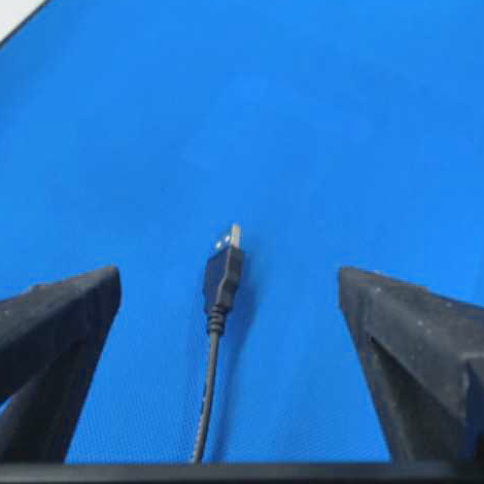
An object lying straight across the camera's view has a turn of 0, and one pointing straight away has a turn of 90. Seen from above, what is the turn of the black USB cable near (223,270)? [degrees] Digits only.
84
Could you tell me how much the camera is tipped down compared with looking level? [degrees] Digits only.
54
